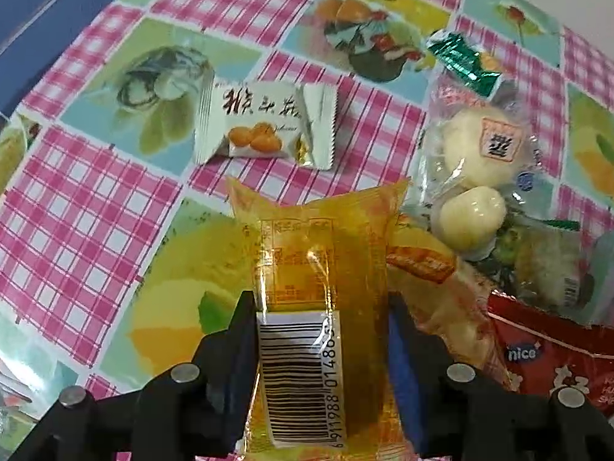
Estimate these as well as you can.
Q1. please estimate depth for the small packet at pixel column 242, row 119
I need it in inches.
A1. about 8.7 inches

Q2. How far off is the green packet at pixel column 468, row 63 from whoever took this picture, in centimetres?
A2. about 22.4 centimetres

